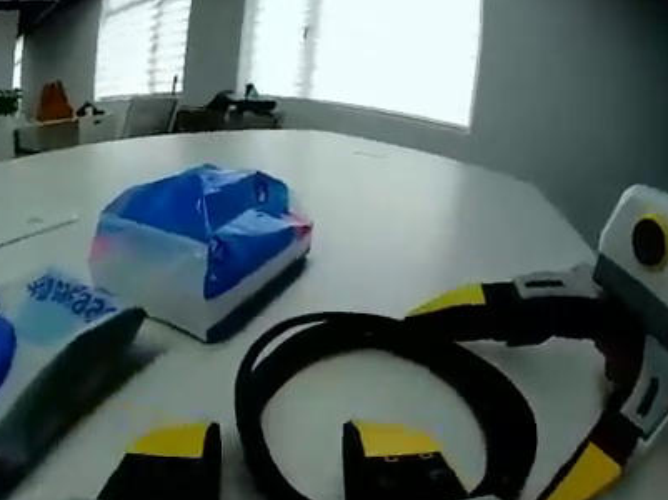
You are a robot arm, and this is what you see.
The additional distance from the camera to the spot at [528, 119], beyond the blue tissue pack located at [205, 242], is 149.2 centimeters.
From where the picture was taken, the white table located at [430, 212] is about 49.4 centimeters away.
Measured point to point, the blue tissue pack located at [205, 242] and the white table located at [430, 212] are 39.2 centimeters apart.
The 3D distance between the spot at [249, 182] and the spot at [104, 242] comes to 10.1 centimeters.
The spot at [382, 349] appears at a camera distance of 18.6 centimeters.
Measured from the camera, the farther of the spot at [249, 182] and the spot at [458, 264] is the spot at [458, 264].
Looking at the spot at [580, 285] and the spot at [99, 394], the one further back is the spot at [580, 285].
